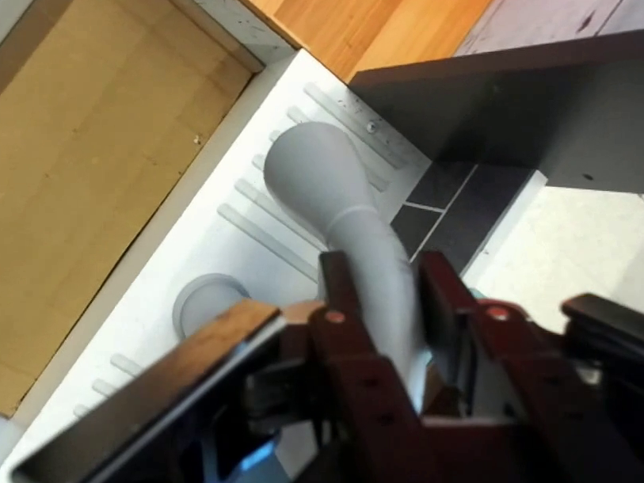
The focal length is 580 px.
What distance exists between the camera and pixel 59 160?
40.7cm

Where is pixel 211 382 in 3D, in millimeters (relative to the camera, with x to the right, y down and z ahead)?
(-20, 25, 102)

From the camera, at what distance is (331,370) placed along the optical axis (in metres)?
0.102

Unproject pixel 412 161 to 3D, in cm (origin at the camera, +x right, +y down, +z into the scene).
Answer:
(5.8, -5.2, 37.8)

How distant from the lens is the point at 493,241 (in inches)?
11.36

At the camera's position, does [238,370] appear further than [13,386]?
No

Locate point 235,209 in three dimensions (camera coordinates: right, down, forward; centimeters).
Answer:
(-5.3, -2.0, 35.5)

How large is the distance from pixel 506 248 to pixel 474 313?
217 mm

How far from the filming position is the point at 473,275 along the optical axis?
11.35 inches

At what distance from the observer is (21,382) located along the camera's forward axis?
434 mm

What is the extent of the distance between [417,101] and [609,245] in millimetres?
163

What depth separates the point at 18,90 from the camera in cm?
38.8

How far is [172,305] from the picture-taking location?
0.356 meters

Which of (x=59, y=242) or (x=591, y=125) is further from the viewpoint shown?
(x=59, y=242)

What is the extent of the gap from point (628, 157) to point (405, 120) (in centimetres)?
14.2

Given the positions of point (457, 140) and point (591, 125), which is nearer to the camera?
point (591, 125)

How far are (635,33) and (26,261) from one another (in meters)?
0.397

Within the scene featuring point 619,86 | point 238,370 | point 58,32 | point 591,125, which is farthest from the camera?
point 58,32

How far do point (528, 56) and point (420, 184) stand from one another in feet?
0.532

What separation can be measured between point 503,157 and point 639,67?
126 mm

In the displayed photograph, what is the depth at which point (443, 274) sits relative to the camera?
0.154 m

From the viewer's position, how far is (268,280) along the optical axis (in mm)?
370

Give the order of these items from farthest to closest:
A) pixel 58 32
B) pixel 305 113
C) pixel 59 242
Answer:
pixel 59 242
pixel 58 32
pixel 305 113
